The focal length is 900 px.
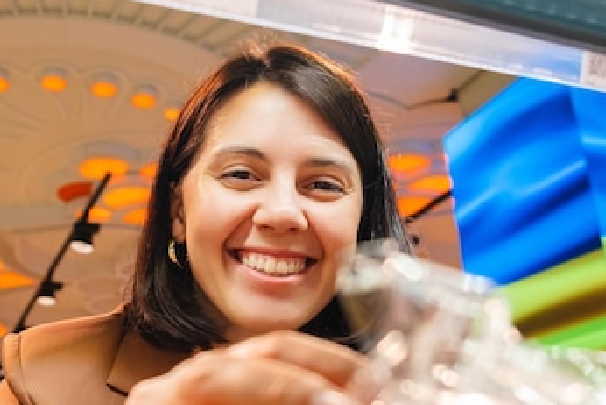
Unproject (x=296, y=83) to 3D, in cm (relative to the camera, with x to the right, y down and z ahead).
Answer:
(-1, -16, 123)

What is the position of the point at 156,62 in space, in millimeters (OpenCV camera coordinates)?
(-770, -737, 4725)

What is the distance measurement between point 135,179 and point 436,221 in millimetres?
2452

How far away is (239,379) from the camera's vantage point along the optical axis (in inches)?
19.2

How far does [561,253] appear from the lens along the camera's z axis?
4.58 ft

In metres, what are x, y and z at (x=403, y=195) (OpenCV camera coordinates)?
(0.70, -0.05, 6.42)

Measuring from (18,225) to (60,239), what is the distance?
0.59m

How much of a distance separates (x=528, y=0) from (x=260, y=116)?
0.36m

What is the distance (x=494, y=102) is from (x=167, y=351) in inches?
31.9

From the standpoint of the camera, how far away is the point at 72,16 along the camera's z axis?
14.1ft

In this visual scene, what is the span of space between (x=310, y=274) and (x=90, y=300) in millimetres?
8376

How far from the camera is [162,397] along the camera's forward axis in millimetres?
527

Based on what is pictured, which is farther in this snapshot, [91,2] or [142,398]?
[91,2]

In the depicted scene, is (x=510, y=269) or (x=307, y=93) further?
(x=510, y=269)

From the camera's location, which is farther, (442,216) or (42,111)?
(442,216)

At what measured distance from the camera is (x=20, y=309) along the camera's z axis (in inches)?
373

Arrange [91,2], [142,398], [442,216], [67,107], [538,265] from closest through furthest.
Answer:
[142,398], [538,265], [91,2], [67,107], [442,216]

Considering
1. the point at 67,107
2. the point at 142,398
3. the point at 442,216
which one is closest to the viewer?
the point at 142,398

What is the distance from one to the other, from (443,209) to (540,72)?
570 centimetres

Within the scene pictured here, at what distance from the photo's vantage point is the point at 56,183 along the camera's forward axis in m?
6.15

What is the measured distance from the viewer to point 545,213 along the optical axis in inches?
57.8

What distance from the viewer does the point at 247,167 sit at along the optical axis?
1.14m

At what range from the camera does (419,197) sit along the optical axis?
656 centimetres
